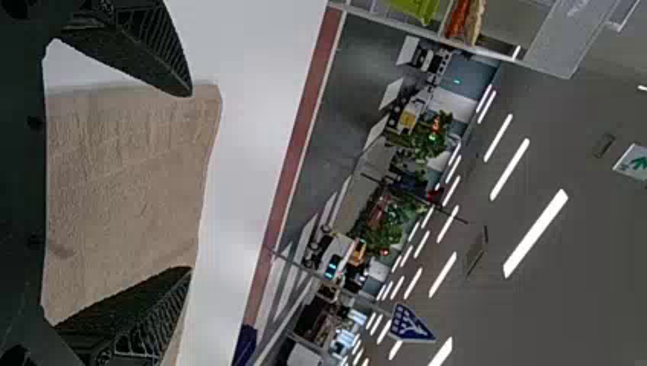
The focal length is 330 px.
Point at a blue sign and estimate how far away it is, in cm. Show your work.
Position in the image: (409, 331)
Edge pixels: (392, 318), (435, 339)
Apparent size = √((435 - 392)² + (339 - 318)²) = 48 px
True size ≈ 46.7 cm
Depth = focal length · true size / apparent size = 330 · 46.7 / 48 = 321.1 cm
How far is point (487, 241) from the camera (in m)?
5.388
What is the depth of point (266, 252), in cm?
374.7
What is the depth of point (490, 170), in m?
7.233
